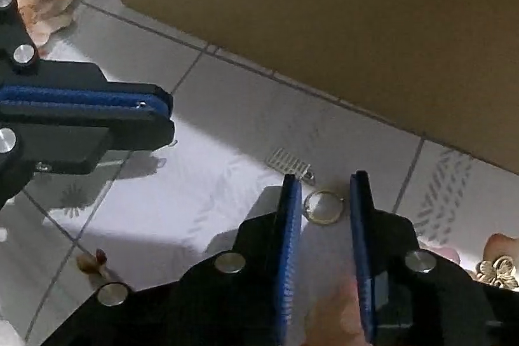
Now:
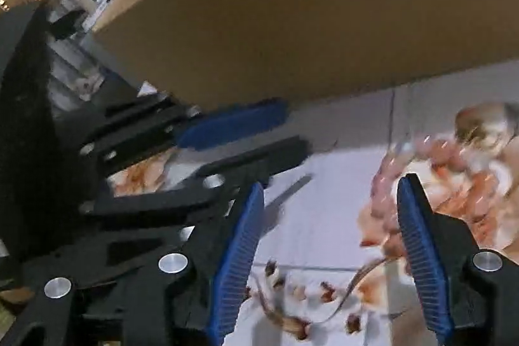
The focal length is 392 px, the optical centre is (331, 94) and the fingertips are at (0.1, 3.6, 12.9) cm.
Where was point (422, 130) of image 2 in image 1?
[445, 226]
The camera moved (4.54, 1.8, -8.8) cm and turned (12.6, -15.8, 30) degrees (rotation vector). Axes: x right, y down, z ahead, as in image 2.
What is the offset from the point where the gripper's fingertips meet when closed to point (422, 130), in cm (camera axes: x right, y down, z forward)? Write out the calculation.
Match in image 1: (445, 226)
Lens distortion: large, but it has little effect on this depth
With the camera's turn undone = (445, 226) rotated by (-12.6, 15.8, -30) degrees = (684, 228)
Parallax in x = 684 − 422 = 262 px
Pixels from centre = 684 − 331 = 353 px
Depth = (focal length × move right − pixels from centre × move ahead) ÷ parallax = (392 × 4.54 − 353 × (-8.8)) ÷ 262 = (1779.68 − (-3106.4)) ÷ 262 = 4886.08 ÷ 262 = 18.6 cm
Right of the camera = (x − centre x) × depth ÷ focal length = (422 − 331) × 18.6 ÷ 392 = 4.3 cm
Down from the camera = (y − centre y) × depth ÷ focal length = (130 − 94) × 18.6 ÷ 392 = 1.7 cm
Offset = (right, down, depth) − fingertips = (4.3, 1.7, 18.6) − (0.1, 3.6, 12.9) = (4.2, -1.9, 5.7) cm
Between the fingers? no
